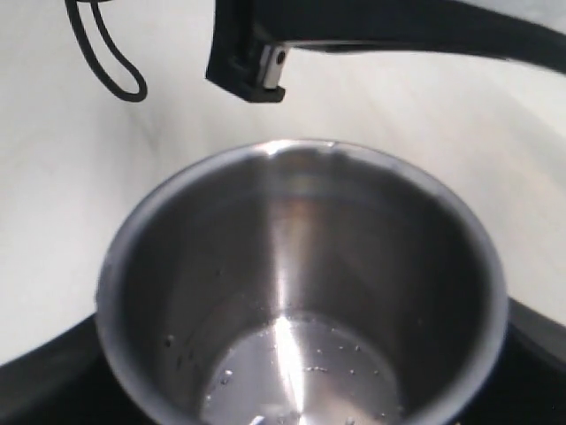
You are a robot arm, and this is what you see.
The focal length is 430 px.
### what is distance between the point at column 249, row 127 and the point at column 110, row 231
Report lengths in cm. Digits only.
10.4

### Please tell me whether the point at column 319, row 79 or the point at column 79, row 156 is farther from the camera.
point at column 319, row 79

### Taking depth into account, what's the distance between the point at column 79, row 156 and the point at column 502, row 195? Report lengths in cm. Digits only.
22.8

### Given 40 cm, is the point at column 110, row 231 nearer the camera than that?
Yes

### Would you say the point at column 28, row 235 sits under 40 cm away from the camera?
Yes

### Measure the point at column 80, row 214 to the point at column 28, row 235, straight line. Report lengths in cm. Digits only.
2.4

